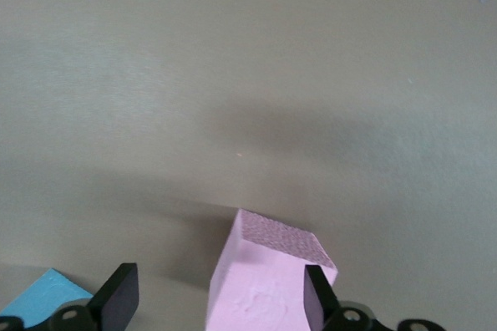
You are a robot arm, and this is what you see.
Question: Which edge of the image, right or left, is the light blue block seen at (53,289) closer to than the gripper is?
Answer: left

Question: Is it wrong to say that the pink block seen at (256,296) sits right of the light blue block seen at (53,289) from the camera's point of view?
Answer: no

